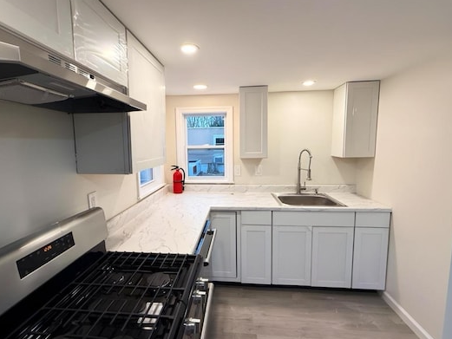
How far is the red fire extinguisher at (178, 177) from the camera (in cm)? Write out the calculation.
Opposite edges: (177, 165), (179, 193)
Real span: about 35.4 cm
Span in pixels = sqrt((179 - 177)^2 + (193 - 165)^2) = 28 px
Focal length: about 240 px
Distance from the camera = focal length * real span / span in pixels = 240 * 35.4 / 28 = 303.4 cm
